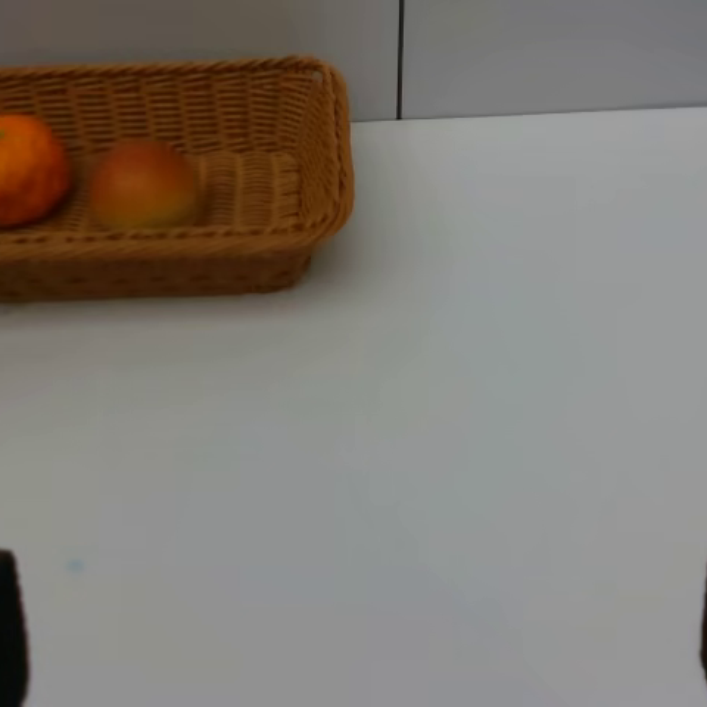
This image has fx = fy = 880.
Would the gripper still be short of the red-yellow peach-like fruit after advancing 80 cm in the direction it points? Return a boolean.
False
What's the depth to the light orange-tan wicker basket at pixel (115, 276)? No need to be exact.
Depth: 50 cm.
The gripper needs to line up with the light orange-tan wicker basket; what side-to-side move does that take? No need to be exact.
For the light orange-tan wicker basket: 12 cm to the left.
